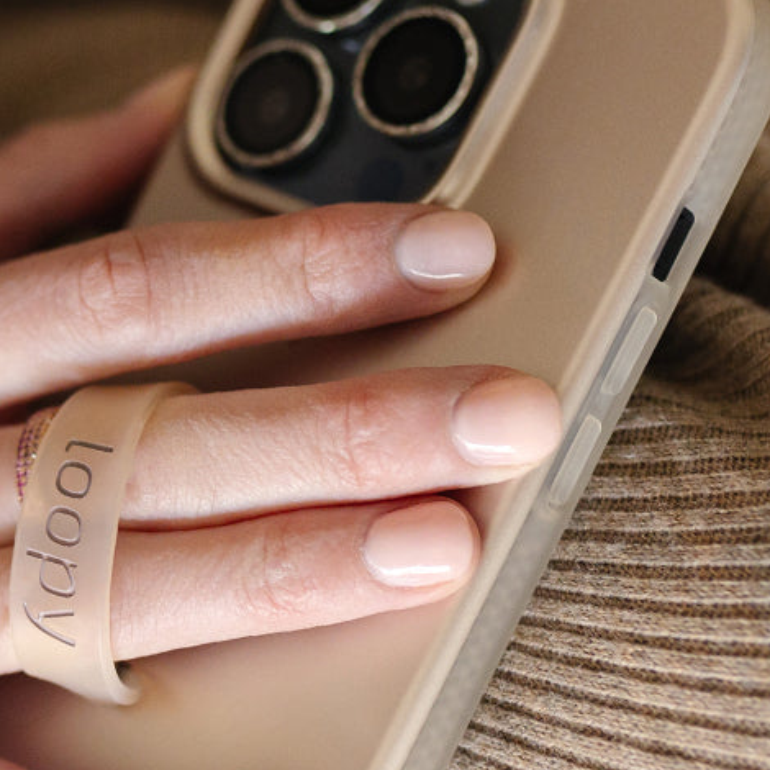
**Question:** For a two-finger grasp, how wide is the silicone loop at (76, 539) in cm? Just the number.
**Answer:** 1.1

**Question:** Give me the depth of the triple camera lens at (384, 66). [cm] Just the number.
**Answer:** 22.1

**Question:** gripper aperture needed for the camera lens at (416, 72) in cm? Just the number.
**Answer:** 1.6

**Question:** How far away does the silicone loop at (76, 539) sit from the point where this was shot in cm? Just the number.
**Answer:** 20.5

